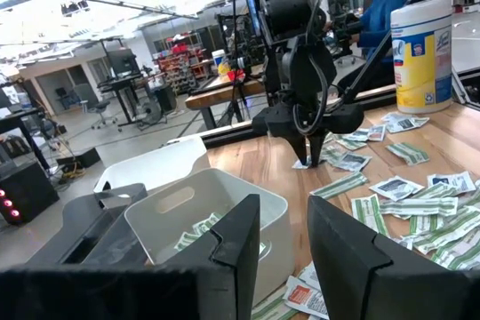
If a card slides sideways across the lens and the green strip at (479, 247) is still visible after the green-and-white strip packet at (353, 180) is hidden, which side did the card come from, right or left? Answer in JSON. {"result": "left"}
If the robot grabbed at the view's centre and missed the green strip at (479, 247), on which side of the green strip at (479, 247) did that attempt land, right or left? Answer in JSON. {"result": "left"}
Scanning upward from the bottom edge of the image, which of the green strip at (479, 247) or the green-and-white strip packet at (353, 180) do you hit last? Answer in JSON. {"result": "the green-and-white strip packet"}
If you cut the photo in half but wanted to keep the green-and-white strip packet at (353, 180), which half would you keep, left or right? Answer in JSON. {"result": "right"}
